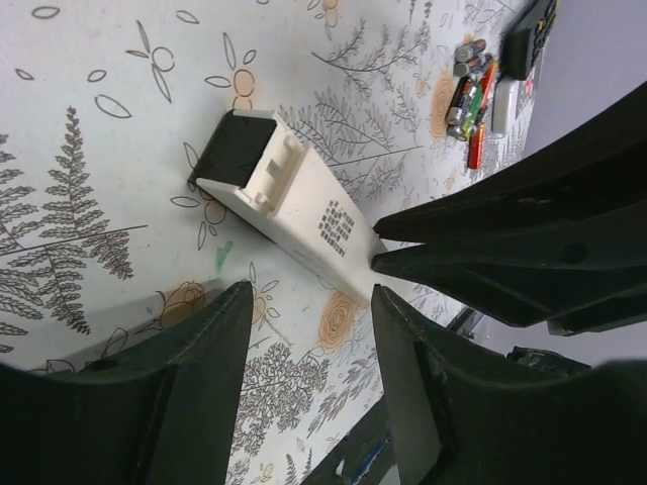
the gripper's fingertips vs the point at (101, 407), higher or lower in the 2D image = higher
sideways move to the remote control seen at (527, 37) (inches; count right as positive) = +7.5
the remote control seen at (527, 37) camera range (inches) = 13.8
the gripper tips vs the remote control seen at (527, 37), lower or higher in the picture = lower
